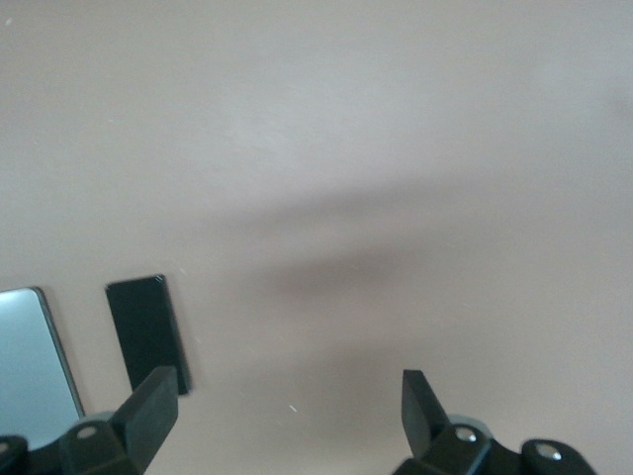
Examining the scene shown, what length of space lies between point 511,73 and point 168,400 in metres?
0.460

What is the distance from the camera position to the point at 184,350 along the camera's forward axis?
479 mm

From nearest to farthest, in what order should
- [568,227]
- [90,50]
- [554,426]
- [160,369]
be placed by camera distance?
[160,369] → [90,50] → [568,227] → [554,426]

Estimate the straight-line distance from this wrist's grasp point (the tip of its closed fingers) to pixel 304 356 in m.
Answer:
0.329

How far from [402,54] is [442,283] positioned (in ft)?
0.876

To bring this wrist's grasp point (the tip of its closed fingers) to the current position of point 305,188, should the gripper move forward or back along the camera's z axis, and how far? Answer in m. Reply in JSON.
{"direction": "forward", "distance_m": 0.280}

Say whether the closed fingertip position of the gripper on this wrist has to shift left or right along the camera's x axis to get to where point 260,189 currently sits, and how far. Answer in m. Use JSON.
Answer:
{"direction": "left", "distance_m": 0.057}

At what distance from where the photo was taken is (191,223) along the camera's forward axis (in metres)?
0.450

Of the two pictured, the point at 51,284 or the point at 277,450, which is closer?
the point at 51,284

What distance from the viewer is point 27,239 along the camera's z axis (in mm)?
453

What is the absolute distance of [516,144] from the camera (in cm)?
43.6

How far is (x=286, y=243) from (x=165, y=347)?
0.200 meters

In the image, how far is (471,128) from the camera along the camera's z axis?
0.432 metres

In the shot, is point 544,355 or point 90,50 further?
point 544,355

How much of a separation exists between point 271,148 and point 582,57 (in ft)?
1.179

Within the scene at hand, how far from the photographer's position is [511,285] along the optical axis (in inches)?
18.32

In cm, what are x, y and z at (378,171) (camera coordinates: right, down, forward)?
(6.8, -7.7, 44.0)

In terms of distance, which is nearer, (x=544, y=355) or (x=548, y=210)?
(x=548, y=210)

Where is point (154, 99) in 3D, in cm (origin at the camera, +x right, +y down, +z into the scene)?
(-18.4, -15.6, 42.5)

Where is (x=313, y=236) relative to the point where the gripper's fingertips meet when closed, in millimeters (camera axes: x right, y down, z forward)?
(4, -63, 289)

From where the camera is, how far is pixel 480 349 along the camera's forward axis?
18.90 inches

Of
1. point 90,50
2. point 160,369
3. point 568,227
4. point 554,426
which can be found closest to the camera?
point 160,369

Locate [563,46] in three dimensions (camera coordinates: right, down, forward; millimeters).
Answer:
(269, -213, 418)

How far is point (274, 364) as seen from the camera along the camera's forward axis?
1.582ft

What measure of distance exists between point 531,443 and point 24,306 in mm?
550

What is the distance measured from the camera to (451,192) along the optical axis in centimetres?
44.5

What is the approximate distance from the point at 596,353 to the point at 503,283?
15.8 centimetres
